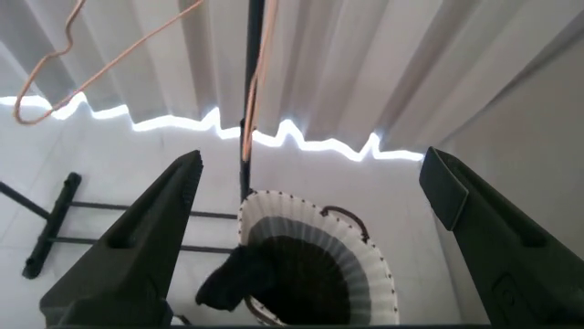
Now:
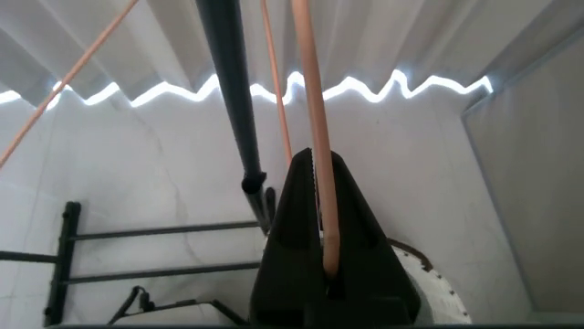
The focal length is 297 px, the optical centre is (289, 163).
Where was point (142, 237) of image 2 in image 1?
hidden
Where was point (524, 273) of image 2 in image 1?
[462, 303]
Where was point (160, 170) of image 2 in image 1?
[155, 168]
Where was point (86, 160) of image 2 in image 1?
[91, 149]
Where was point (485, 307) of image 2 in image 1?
out of view
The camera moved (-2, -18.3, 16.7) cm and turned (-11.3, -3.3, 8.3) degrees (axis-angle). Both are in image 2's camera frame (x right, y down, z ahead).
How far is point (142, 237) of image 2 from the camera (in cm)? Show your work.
Same point in image 1: hidden, so can't triangulate
Estimated depth ~ 106.9 cm
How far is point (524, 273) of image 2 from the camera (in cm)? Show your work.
Same point in image 1: (462, 303)
Lens distortion: small
Corrected for the turn = (462, 303) rotated by (11.3, 3.3, -8.3) degrees = (488, 214)
Shift in y = 214 - 273 = -59 px
Pixels from centre = 214 - 163 = 51 px
Depth = (focal length * move down - pixels from centre * move ahead) / shift = (297 * (-18.3) - 51 * 16.7) / (-59) = (-5435.1 - 851.7) / (-59) = -6286.8 / (-59) = 106.6 cm
